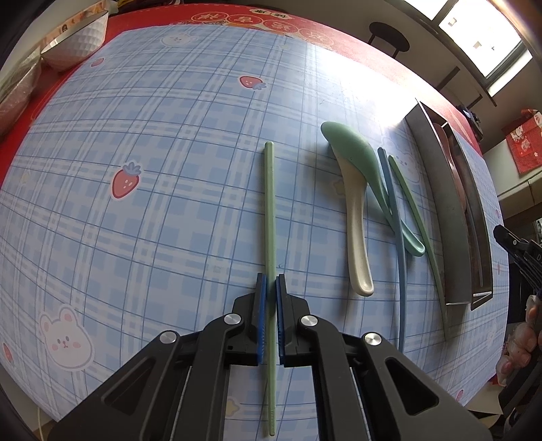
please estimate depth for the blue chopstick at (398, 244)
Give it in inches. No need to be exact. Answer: About 6 in
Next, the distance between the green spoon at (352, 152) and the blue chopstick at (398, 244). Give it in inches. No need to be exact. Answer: About 3 in
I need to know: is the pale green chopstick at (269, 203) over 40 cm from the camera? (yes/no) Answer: No
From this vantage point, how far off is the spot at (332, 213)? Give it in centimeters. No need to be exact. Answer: About 16 cm
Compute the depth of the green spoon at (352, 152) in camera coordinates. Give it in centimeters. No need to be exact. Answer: About 15 cm
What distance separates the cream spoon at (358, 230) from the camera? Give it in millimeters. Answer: About 149 mm
